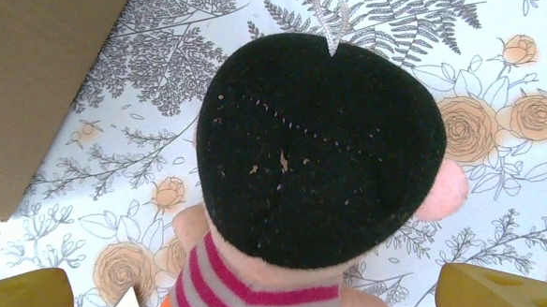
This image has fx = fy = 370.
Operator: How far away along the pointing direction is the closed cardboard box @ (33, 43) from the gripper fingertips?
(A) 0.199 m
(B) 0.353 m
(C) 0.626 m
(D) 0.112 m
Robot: D
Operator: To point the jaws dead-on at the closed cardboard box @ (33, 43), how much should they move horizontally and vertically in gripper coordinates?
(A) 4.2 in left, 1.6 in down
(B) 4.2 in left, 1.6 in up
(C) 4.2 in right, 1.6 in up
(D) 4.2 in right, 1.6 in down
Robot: B
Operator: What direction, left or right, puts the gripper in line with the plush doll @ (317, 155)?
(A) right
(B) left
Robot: A
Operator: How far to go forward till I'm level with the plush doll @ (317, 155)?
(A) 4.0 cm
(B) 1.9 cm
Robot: A
